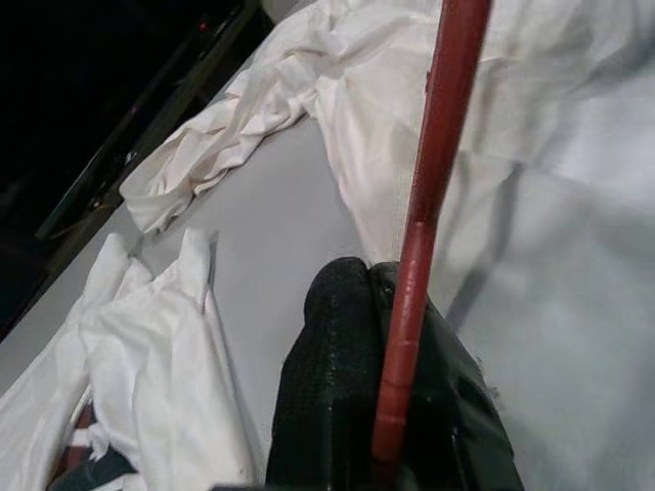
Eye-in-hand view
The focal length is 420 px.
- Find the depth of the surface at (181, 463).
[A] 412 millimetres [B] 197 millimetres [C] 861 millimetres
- B
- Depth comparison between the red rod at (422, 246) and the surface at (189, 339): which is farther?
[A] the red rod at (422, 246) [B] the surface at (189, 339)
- B
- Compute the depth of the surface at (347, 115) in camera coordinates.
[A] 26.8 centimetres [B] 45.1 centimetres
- A
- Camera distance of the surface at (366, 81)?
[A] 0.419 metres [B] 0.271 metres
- B
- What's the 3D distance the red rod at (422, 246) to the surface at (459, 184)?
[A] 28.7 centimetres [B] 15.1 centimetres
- B
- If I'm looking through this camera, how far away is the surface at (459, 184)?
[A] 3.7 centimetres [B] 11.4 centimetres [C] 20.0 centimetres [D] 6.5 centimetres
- C
